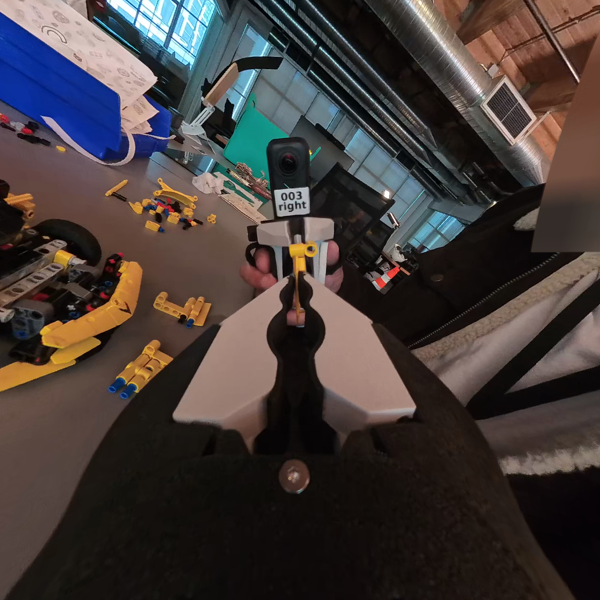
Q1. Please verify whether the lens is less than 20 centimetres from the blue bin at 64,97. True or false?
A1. false

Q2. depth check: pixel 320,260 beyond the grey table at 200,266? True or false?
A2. false

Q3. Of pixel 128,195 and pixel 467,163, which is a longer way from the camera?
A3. pixel 467,163

